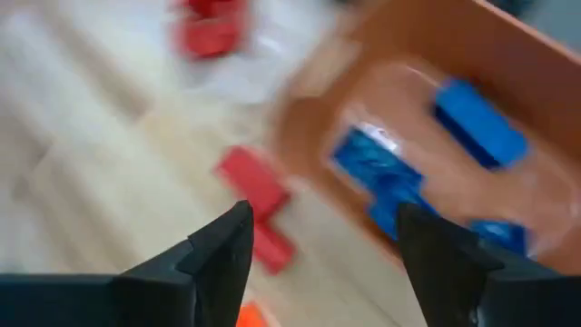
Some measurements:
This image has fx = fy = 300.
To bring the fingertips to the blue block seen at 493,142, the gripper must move 114 millimetres right, 6 millimetres up and 81 millimetres forward.
